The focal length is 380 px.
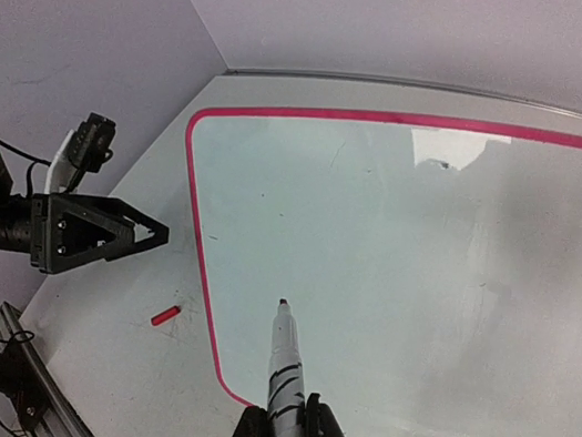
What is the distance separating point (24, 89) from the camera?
558 mm

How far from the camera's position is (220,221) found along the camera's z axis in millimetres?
279

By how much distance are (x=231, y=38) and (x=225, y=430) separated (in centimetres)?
80.6

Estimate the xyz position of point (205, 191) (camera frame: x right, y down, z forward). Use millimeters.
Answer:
(-63, -20, 278)

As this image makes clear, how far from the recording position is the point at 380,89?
0.62 m

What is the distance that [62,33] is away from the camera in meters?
0.58

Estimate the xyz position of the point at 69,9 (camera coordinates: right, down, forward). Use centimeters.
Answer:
(-42.2, -40.5, 57.3)

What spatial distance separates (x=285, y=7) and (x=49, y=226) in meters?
0.60

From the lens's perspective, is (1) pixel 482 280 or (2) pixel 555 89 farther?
(2) pixel 555 89

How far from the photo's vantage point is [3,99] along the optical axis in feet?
1.74

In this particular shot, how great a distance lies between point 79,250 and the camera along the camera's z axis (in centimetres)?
30.4

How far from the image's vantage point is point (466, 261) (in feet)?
0.63

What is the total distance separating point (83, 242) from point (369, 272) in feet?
0.81

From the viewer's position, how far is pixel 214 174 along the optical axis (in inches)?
10.54

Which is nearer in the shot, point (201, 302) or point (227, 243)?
point (227, 243)

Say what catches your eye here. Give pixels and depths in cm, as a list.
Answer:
- marker (285, 353): 10.6 cm

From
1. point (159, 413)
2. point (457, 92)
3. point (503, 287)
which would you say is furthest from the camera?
point (457, 92)

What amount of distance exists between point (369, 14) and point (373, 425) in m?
0.60
